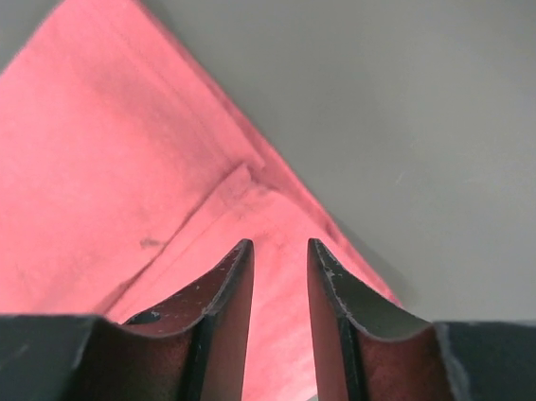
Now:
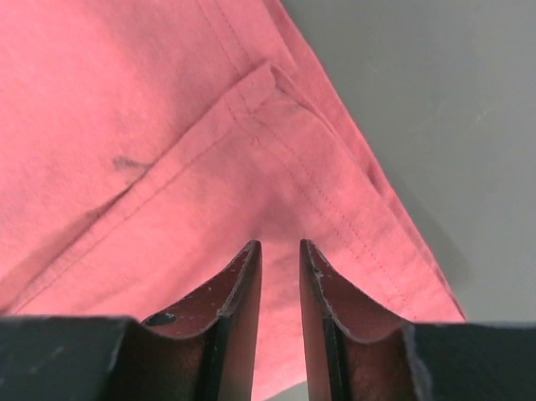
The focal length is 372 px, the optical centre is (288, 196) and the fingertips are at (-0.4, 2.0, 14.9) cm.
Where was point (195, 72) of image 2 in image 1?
[195, 174]
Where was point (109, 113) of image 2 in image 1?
[135, 209]
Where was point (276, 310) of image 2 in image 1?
[274, 342]
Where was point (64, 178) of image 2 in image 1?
[104, 259]
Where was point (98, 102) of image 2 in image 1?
[127, 202]
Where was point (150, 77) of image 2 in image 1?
[163, 180]
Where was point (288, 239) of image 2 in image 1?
[275, 283]
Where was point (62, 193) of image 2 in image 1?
[102, 271]
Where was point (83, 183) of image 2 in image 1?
[118, 262]
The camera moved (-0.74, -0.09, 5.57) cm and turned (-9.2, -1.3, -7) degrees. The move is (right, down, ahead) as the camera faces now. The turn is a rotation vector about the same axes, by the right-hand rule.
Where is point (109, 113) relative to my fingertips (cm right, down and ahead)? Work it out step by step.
In image 1: (135, 209)
Lens distortion: small
With the camera's turn undone = (135, 209) rotated by (9.2, 1.3, 7) degrees = (146, 131)
Parallax in x = 146 - 109 = 37 px
Pixels from centre = 146 - 288 = -142 px
Depth = (focal length × move right - pixels from centre × move ahead) / parallax = (372 × (-0.74) - (-142) × 5.57) / 37 = (-275.28 - (-790.94)) / 37 = 515.66 / 37 = 13.9 cm
Right of the camera = (x - centre x) × depth / focal length = (109 - 288) × 13.9 / 372 = -6.7 cm
Down from the camera = (y - centre y) × depth / focal length = (113 - 196) × 13.9 / 372 = -3.1 cm
Offset = (right, down, depth) - fingertips = (-6.7, -3.1, 13.9) - (-0.4, 2.0, 14.9) = (-6.3, -5.1, -1.0) cm
Would closing now pinch that exact spot? no
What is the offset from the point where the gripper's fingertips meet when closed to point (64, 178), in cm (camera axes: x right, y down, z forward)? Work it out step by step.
In image 1: (104, 259)
Lens distortion: small
With the camera's turn undone = (104, 259) rotated by (9.2, 1.3, 7) degrees = (113, 177)
Parallax in x = 113 - 64 = 49 px
Pixels from centre = 113 - 288 = -175 px
Depth = (focal length × move right - pixels from centre × move ahead) / parallax = (372 × (-0.74) - (-175) × 5.57) / 49 = (-275.28 - (-974.75)) / 49 = 699.47 / 49 = 14.3 cm
Right of the camera = (x - centre x) × depth / focal length = (64 - 288) × 14.3 / 372 = -8.6 cm
Down from the camera = (y - centre y) × depth / focal length = (178 - 196) × 14.3 / 372 = -0.7 cm
Offset = (right, down, depth) - fingertips = (-8.6, -0.7, 14.3) - (-0.4, 2.0, 14.9) = (-8.2, -2.7, -0.6) cm
Would closing now pinch that exact spot? no
